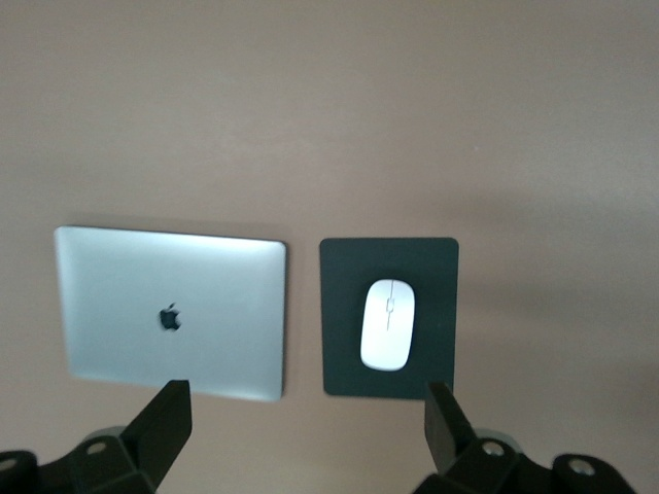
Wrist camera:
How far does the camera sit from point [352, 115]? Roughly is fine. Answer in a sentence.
In camera coordinates, point [352, 115] has a depth of 452mm.
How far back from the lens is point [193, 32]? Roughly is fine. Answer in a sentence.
In camera coordinates, point [193, 32] has a depth of 456mm.
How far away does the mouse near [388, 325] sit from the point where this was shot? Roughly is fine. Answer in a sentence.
From where the picture was taken, the mouse near [388, 325] is about 470mm away.
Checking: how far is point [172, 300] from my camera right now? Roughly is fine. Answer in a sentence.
The distance from the camera to point [172, 300] comes out to 510mm.
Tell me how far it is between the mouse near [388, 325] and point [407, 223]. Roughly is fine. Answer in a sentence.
The vector from the mouse near [388, 325] to point [407, 223] has a length of 122mm.
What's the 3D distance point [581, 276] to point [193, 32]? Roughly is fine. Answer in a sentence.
Measured point to point, point [581, 276] and point [193, 32] are 527mm apart.
